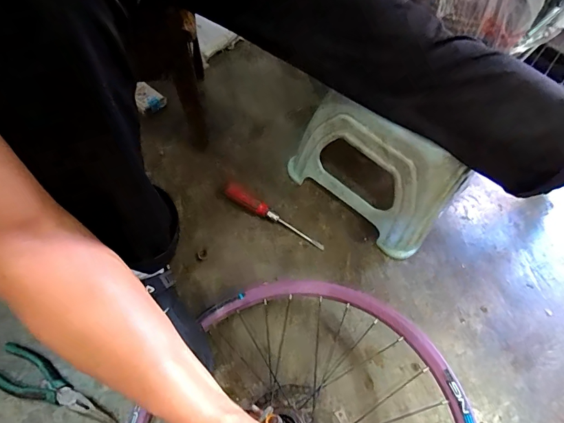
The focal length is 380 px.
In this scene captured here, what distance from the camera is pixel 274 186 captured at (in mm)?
730

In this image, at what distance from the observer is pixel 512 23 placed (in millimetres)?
652

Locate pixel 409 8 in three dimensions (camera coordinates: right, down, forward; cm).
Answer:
(15.5, -24.7, 47.3)

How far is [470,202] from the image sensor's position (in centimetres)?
74.5

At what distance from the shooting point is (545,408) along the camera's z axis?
0.57 m

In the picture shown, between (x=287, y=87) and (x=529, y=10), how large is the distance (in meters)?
0.45

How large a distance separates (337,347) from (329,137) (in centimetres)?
32.4

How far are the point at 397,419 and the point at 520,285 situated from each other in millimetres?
324

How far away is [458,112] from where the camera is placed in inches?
19.15

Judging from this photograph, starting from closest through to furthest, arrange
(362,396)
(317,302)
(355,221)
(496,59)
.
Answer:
(496,59)
(362,396)
(317,302)
(355,221)

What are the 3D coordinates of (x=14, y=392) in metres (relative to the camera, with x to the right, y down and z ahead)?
(-0.366, 0.248, 0.513)

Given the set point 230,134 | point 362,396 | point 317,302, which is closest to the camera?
point 362,396

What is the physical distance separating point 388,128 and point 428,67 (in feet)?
0.30

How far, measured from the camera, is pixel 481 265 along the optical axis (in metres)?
0.69

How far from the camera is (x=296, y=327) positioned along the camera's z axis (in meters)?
0.60

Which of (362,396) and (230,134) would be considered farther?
(230,134)

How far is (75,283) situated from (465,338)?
57.3cm

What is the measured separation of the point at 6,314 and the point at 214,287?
315mm

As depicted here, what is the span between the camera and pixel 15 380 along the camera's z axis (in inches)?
20.56

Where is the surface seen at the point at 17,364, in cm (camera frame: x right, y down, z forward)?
(-37.9, 21.9, 53.7)

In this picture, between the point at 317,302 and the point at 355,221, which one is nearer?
the point at 317,302

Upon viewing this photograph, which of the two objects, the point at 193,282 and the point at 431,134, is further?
the point at 193,282

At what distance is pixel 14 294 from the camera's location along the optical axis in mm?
292
